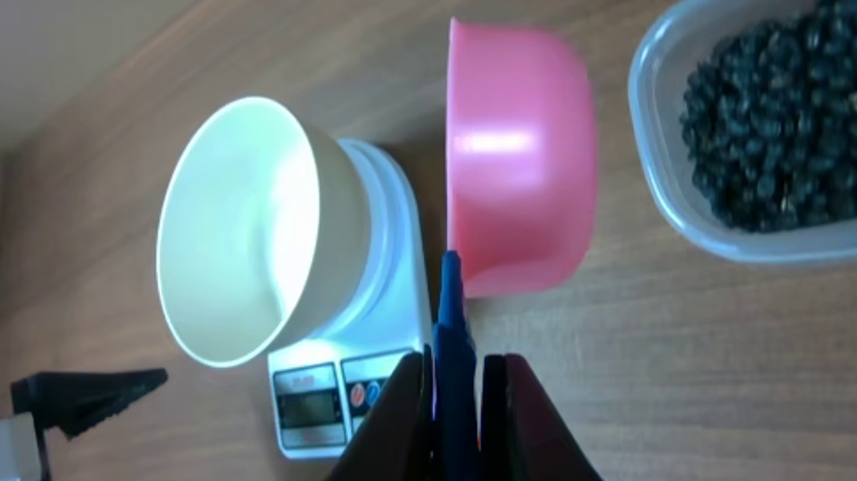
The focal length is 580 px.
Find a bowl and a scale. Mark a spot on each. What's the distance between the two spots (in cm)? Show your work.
Bowl: pixel (267, 217), depth ≈ 43.4 cm
Scale: pixel (329, 373), depth ≈ 39.8 cm
Offset in the image plane ≈ 11.9 cm
Depth offset = 43.4 - 39.8 = 3.6 cm
Distance = sqrt(offset in the image plane^2 + depth offset^2) = sqrt(11.9^2 + 3.6^2) = 12.4 cm
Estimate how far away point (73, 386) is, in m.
0.374
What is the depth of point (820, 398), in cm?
25.5
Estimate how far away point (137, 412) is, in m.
0.568
